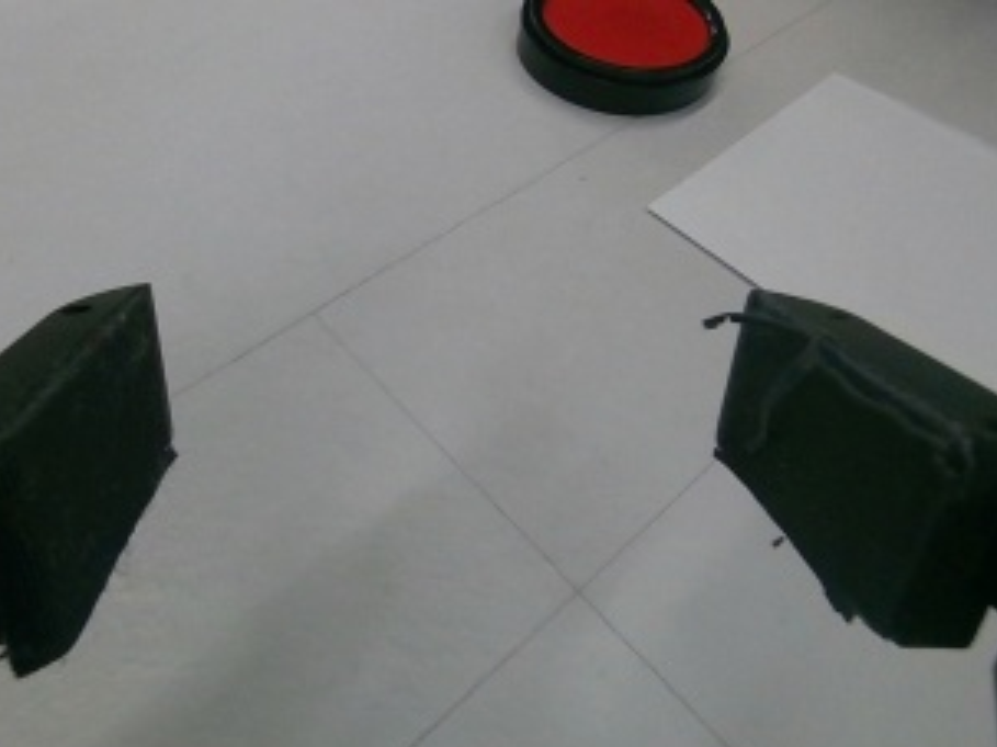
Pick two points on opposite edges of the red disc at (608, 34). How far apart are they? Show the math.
Actual size ≈ 5.2 cm
Edges: (554, 34), (709, 34)
Apparent size = 709 − 554 = 155 px
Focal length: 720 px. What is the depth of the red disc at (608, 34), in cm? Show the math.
Distance from the camera = focal length × actual size ÷ apparent size = 720 × 5.2 ÷ 155 = 24.2 cm
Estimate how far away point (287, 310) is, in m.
0.183
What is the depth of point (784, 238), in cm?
20.4
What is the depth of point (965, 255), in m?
0.203
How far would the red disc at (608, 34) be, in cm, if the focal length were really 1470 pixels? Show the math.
Distance from the camera = focal length × actual size ÷ apparent size = 1470 × 5.2 ÷ 155 = 49.3 cm
